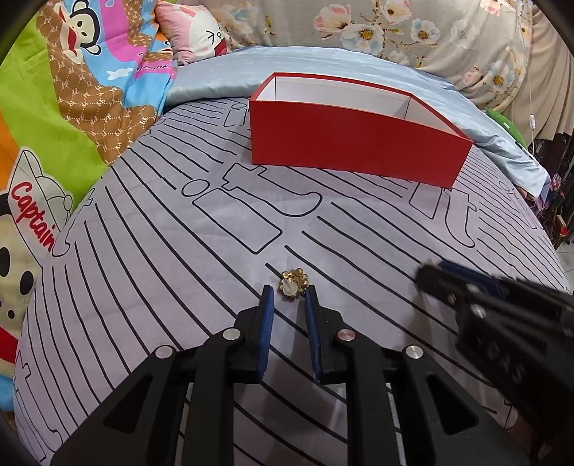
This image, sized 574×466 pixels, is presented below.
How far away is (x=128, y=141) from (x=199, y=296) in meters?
0.33

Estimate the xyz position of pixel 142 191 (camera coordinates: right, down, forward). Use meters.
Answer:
(-0.140, -0.041, 0.182)

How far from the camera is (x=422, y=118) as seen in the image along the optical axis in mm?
256

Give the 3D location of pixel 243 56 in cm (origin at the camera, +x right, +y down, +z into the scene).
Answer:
(-16.2, -65.8, 63.4)

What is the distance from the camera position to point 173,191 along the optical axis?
18.2 cm

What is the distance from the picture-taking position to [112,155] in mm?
280

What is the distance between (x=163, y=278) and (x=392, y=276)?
0.498 ft

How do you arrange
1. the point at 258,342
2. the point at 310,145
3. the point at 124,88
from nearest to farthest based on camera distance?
the point at 258,342 < the point at 310,145 < the point at 124,88

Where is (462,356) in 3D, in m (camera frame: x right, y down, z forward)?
(0.116, 0.081, 0.096)

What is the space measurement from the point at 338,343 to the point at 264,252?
0.09 m

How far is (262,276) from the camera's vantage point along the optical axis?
0.442 feet

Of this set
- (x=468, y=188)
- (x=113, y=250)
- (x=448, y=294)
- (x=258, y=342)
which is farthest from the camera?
(x=468, y=188)

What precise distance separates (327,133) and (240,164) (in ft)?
0.29

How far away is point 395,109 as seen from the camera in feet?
0.99

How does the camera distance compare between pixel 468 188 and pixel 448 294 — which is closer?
pixel 448 294

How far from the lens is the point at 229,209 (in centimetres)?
17.0

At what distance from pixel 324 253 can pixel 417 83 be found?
94.6 centimetres

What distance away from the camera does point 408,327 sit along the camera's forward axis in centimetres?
11.4

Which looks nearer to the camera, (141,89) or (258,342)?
(258,342)

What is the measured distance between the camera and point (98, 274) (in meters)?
0.12

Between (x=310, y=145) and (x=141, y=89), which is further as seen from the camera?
(x=141, y=89)

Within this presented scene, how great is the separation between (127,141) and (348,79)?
37.4cm

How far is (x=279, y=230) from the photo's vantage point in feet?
0.52
